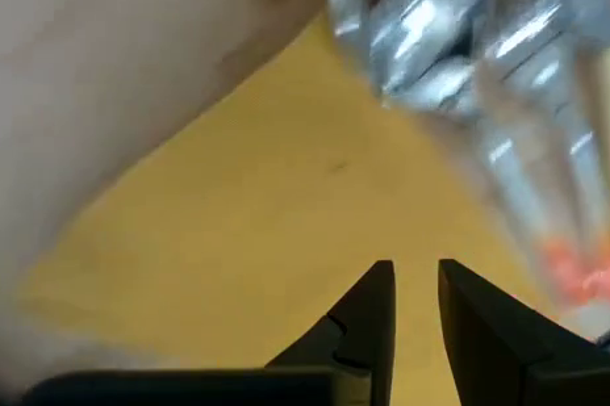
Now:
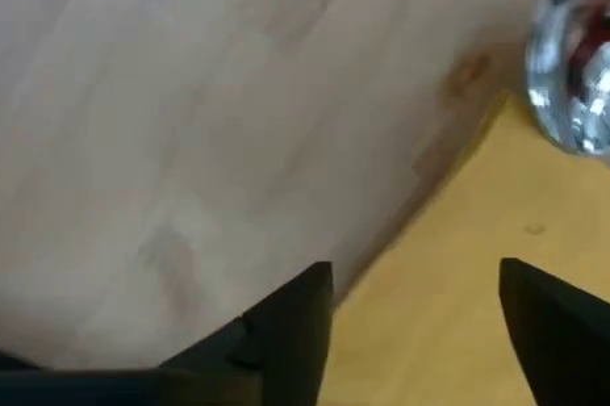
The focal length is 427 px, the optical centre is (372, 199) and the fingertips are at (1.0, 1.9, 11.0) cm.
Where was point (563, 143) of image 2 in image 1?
[364, 74]
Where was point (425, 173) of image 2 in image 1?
[230, 77]
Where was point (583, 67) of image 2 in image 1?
out of view
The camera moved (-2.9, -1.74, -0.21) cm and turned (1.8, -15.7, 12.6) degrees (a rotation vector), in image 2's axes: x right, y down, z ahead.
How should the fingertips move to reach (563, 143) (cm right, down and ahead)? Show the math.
Match in image 1: (364, 74)
Lens distortion: small
Corrected for the turn = (364, 74) rotated by (-1.8, 15.7, -12.6) degrees = (455, 77)
Disparity in x = 455 - 563 = -108 px
Pixels from centre = 455 - 372 = 83 px
Depth = (focal length * move right - pixels from centre * move ahead) / disparity = (427 * (-2.9) - 83 * (-0.21)) / (-108) = (-1238.3 - (-17.43)) / (-108) = -1220.87 / (-108) = 11.3 cm
Right of the camera = (x - centre x) * depth / focal length = (563 - 372) * 11.3 / 427 = 5.1 cm
Down from the camera = (y - centre y) * depth / focal length = (143 - 199) * 11.3 / 427 = -1.5 cm
Offset = (right, down, depth) - fingertips = (5.1, -1.5, 11.3) - (1.0, 1.9, 11.0) = (4.1, -3.4, 0.3) cm
Is that point where the fingertips would close? no
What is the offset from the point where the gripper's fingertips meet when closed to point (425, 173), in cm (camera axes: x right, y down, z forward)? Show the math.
Match in image 1: (230, 77)
Lens distortion: small
Corrected for the turn = (230, 77) rotated by (-1.8, 15.7, -12.6) degrees = (332, 117)
Disparity in x = 332 - 425 = -93 px
Pixels from centre = 332 - 372 = -40 px
Depth = (focal length * move right - pixels from centre * move ahead) / disparity = (427 * (-2.9) - (-40) * (-0.21)) / (-93) = (-1238.3 - 8.4) / (-93) = -1246.7 / (-93) = 13.4 cm
Right of the camera = (x - centre x) * depth / focal length = (425 - 372) * 13.4 / 427 = 1.7 cm
Down from the camera = (y - centre y) * depth / focal length = (173 - 199) * 13.4 / 427 = -0.8 cm
Offset = (right, down, depth) - fingertips = (1.7, -0.8, 13.4) - (1.0, 1.9, 11.0) = (0.7, -2.7, 2.4) cm
Is that point where the fingertips would close? no
